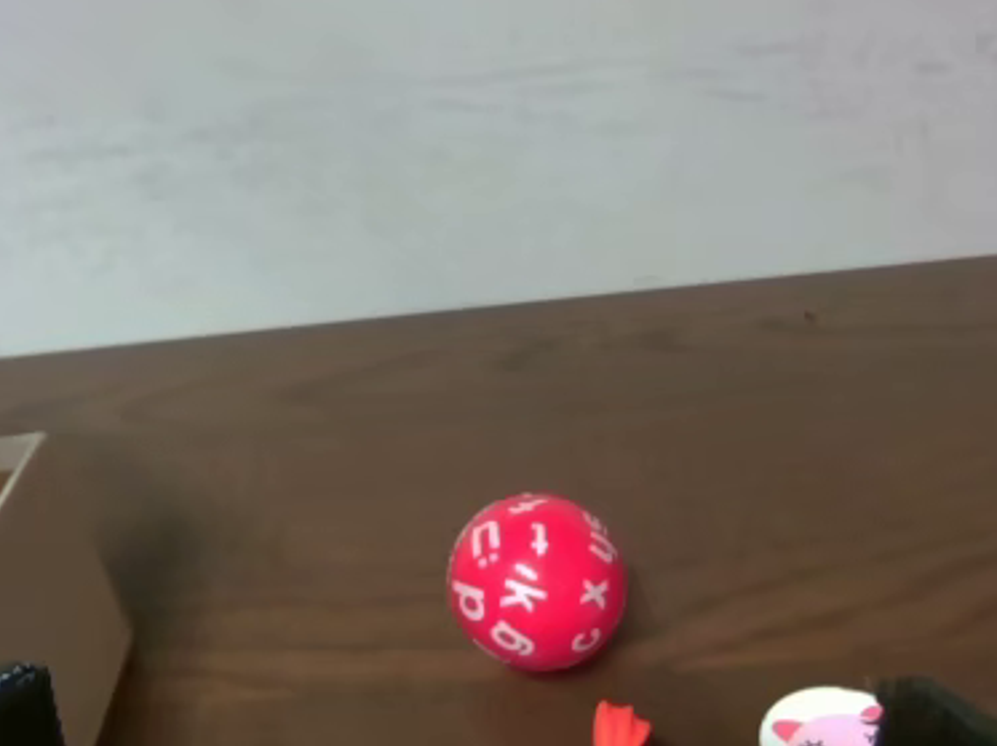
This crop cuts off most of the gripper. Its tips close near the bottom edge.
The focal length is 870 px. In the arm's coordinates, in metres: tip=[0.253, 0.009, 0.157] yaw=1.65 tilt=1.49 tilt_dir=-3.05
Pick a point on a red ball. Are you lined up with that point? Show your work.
Red ball: at (535, 562)
Spot straight below the gripper: below the image
Gap right in the image ~ 0.008 m
Gap up in the image ~ 0.161 m
Image right, in the arm's axes = (cos(yaw), sin(yaw)) = (cos(1.65), sin(1.65)) = (-0.079, 0.997)
Image up, in the arm's axes = (-sin(yaw), cos(yaw)) = (-0.997, -0.079)
Move = gap right * image right + gap up * image up = 0.008 * (-0.079, 0.997) + 0.161 * (-0.997, -0.079) = (-0.161, -0.005) m
Target = tip + move = (0.253, 0.009) + (-0.161, -0.005) = (0.092, 0.004) m
Distance to move = sqrt((-0.161)**2 + (-0.005)**2) = 0.161 m
Lined up (within 0.02 m)? 0.161 >= 0.02, so no
